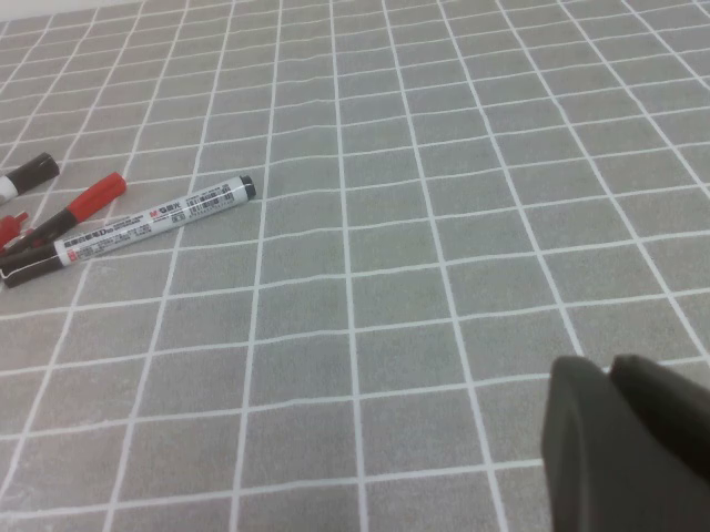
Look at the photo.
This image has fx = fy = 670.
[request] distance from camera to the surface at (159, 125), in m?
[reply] Around 0.490 metres
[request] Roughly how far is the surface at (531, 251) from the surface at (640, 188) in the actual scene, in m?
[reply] Around 0.074 metres
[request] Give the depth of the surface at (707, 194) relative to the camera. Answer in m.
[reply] Around 0.340 metres
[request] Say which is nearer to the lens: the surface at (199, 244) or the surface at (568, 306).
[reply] The surface at (568, 306)
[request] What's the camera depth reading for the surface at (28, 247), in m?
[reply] Around 0.386 metres
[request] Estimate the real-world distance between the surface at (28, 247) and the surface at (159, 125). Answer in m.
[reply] Around 0.146 metres
